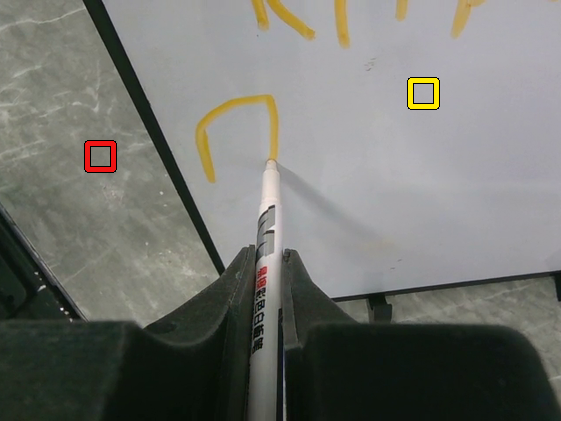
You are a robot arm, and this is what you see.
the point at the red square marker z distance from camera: 328 millimeters
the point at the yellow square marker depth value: 156 millimeters
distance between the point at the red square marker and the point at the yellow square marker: 274 millimeters
